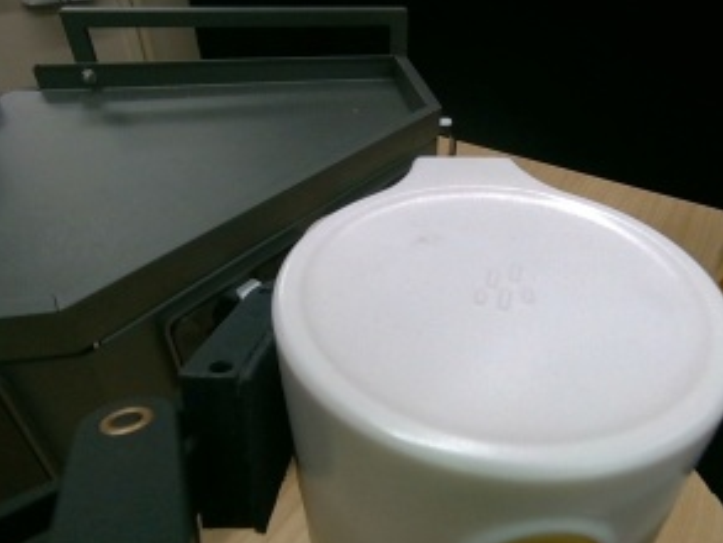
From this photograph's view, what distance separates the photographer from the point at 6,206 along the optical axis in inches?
11.24

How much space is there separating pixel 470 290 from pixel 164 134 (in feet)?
1.055

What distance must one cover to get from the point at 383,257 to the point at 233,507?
40mm

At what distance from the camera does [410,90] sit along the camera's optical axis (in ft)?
1.244

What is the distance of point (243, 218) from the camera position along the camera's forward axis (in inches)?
9.59

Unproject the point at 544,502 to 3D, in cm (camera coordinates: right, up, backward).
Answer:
(1.8, -2.3, -5.1)

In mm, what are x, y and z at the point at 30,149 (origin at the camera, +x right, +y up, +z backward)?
(-191, 71, -335)

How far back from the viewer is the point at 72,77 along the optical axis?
413 mm

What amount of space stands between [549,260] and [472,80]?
1.144 m

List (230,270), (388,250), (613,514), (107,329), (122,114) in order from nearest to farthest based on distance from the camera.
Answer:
(613,514) < (388,250) < (107,329) < (230,270) < (122,114)

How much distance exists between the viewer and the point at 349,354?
6.3 cm

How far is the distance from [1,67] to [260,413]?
4.944 ft

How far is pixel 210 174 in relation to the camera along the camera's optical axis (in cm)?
30.7

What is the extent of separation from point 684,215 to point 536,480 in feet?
1.833

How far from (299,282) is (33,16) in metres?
1.511

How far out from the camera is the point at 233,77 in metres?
0.419

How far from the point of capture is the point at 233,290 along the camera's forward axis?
0.242 m

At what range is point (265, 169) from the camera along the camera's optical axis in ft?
1.016

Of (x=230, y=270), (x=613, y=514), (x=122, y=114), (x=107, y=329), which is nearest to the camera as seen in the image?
(x=613, y=514)

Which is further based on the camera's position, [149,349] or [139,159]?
[139,159]

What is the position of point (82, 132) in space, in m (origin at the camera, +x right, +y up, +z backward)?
(-0.173, 0.087, -0.355)

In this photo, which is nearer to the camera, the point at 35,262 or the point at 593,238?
the point at 593,238

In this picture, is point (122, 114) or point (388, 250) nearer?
point (388, 250)
